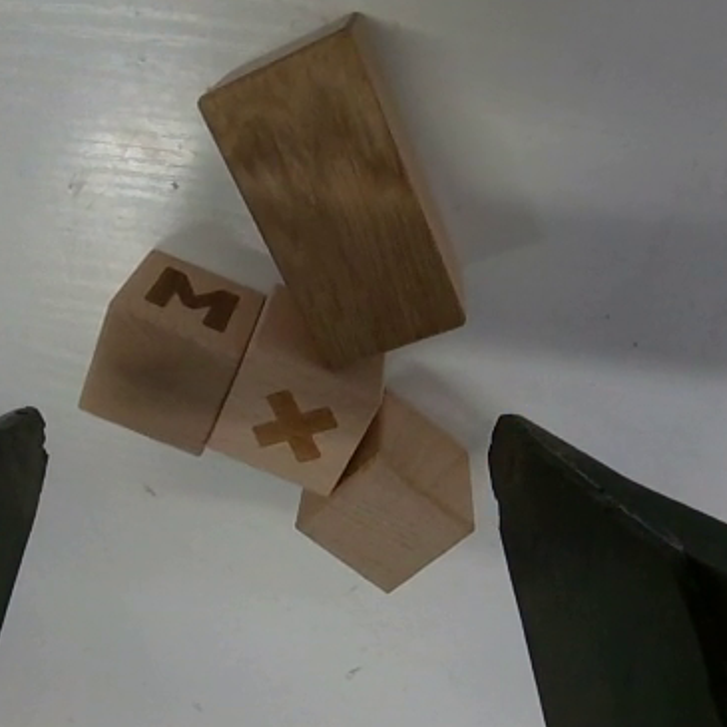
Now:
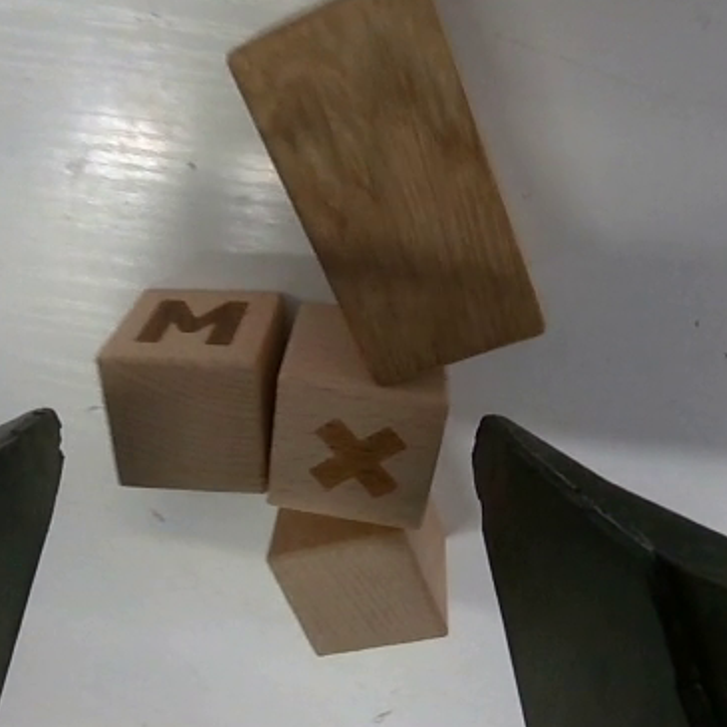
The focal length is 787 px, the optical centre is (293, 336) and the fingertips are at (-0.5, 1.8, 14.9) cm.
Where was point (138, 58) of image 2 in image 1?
[128, 95]
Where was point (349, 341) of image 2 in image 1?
[303, 329]
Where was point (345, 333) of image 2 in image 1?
[301, 322]
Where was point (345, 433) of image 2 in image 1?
[291, 403]
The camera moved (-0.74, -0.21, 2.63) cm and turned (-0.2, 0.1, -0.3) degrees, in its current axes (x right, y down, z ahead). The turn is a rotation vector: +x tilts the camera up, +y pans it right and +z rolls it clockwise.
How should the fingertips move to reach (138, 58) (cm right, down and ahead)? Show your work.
Same point in image 1: (128, 95)
Lens distortion: small
Corrected for the turn = (128, 95) rotated by (0.2, -0.1, 0.3) degrees = (128, 91)
Parallax in y = 91 − 58 = 33 px
Pixels from centre = 91 − 336 = -245 px
Depth = (focal length × move down − pixels from centre × move ahead) ÷ parallax = (787 × (-0.21) − (-245) × 2.63) ÷ 33 = (-165.27 − (-644.35)) ÷ 33 = 479.08 ÷ 33 = 14.5 cm
Right of the camera = (x − centre x) × depth ÷ focal length = (138 − 293) × 14.5 ÷ 787 = -2.9 cm
Down from the camera = (y − centre y) × depth ÷ focal length = (58 − 336) × 14.5 ÷ 787 = -5.1 cm
Offset = (right, down, depth) − fingertips = (-2.9, -5.1, 14.5) − (-0.5, 1.8, 14.9) = (-2.4, -6.9, -0.4) cm
Between the fingers? no
